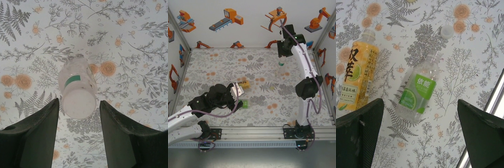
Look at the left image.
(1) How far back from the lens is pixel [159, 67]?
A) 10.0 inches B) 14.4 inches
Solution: B
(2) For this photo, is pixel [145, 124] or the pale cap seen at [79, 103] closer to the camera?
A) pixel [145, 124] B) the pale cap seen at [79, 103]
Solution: B
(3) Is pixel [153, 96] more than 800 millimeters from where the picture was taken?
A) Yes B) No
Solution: B
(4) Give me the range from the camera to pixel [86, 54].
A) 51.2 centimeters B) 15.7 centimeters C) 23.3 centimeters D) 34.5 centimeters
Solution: D
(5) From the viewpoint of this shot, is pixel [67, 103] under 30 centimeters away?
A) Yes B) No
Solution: A
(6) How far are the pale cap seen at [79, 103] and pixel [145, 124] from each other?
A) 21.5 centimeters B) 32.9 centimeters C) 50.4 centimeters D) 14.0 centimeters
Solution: B
